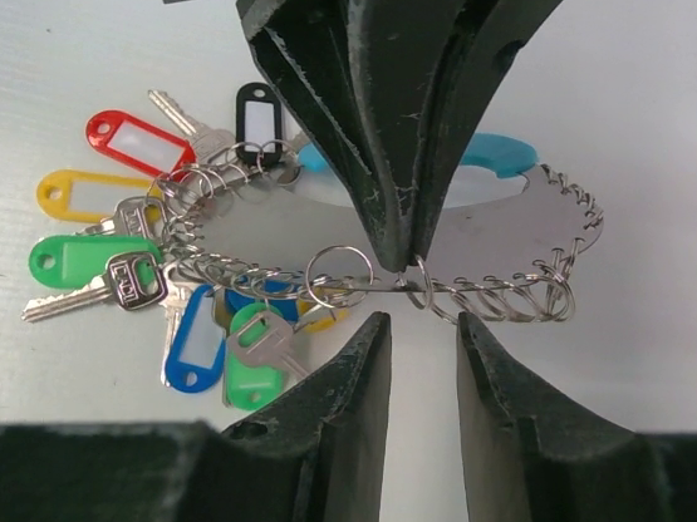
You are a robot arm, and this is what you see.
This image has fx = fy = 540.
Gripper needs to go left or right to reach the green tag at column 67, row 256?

left

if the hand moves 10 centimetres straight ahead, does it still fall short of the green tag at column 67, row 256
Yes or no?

No

